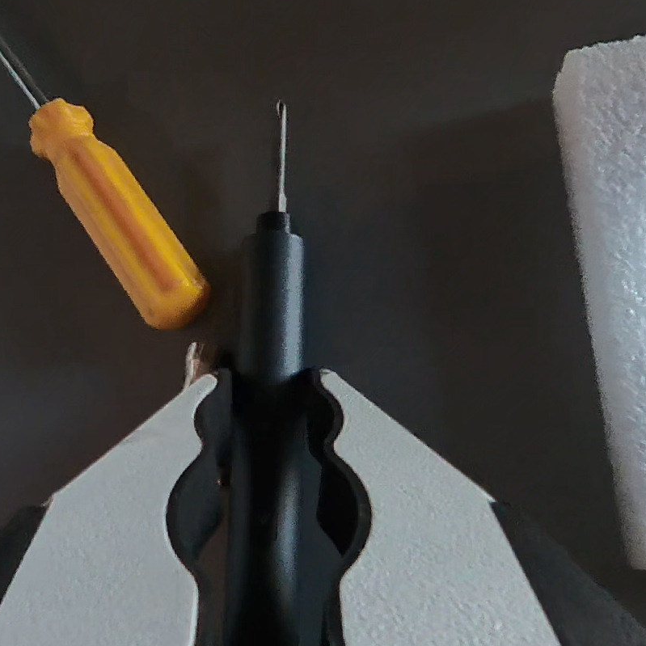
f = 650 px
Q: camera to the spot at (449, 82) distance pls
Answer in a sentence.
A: Its depth is about 0.183 m.
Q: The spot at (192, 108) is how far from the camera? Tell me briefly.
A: 0.188 m or so.
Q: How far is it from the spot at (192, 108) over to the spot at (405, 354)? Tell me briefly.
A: roughly 0.091 m
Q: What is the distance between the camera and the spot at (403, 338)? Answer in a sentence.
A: The camera is 0.159 m from the spot at (403, 338).
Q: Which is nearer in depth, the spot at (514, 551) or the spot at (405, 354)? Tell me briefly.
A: Closer: the spot at (514, 551)
